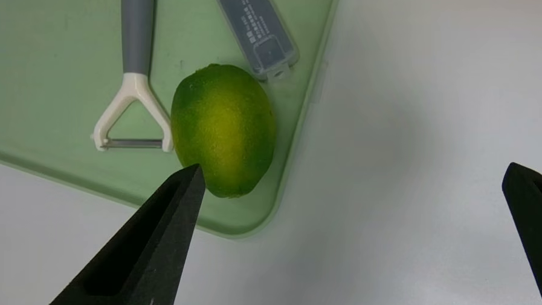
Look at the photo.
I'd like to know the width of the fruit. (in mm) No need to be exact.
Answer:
63mm
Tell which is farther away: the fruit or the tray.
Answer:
the tray
